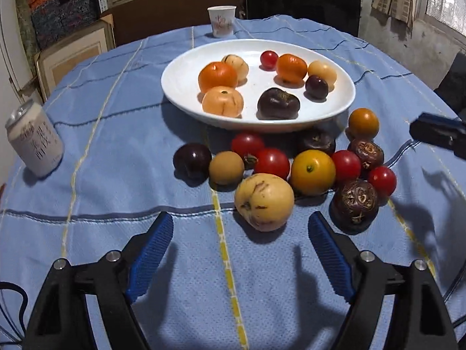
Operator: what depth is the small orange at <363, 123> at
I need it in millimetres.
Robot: Roughly 191mm
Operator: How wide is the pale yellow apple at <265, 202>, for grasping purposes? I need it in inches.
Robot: Roughly 1.6in
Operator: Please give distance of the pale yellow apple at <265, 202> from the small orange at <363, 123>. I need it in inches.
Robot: Roughly 5.9in
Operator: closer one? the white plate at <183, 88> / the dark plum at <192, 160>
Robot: The dark plum
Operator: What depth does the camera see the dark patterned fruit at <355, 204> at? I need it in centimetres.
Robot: Roughly 13.6cm
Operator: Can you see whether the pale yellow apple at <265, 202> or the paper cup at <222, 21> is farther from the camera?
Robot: The paper cup
